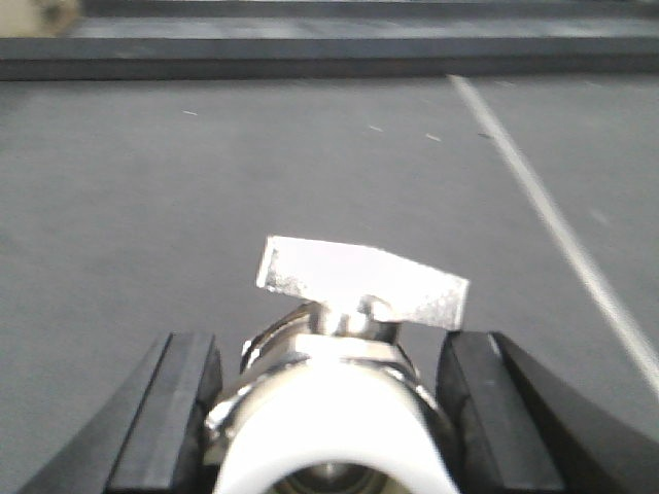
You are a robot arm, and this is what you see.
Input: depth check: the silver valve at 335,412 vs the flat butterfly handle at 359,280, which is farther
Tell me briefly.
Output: Looks like the flat butterfly handle.
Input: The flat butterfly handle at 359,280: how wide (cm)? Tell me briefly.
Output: Somewhere near 1.4 centimeters.
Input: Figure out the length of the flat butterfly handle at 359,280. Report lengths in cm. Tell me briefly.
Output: 4.5 centimeters or so.
